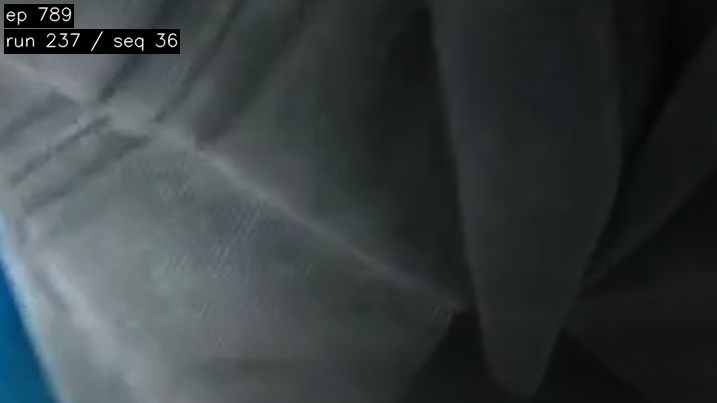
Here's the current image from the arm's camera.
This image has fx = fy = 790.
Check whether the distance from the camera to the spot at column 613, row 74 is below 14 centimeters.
Yes.
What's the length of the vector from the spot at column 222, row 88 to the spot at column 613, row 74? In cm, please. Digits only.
4.4
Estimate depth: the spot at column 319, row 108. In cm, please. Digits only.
9.4
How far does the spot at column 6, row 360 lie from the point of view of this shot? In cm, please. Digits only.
15.0
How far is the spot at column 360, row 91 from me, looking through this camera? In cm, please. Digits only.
9.3
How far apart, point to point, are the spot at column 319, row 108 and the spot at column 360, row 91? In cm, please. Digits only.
0.5
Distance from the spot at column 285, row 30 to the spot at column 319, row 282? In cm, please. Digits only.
3.4
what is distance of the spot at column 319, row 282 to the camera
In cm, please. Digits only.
10.6
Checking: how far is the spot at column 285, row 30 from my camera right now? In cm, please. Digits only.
9.0
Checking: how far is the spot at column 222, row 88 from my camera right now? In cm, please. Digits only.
9.3
